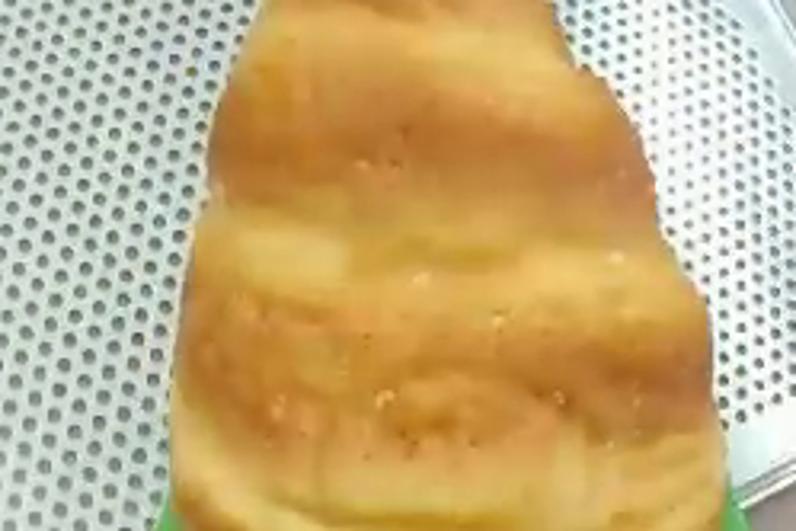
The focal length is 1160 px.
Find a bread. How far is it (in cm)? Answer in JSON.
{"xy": [455, 468], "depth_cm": 10.3}
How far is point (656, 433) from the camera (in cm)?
11.2
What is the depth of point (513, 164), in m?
0.11
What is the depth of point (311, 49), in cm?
11.2
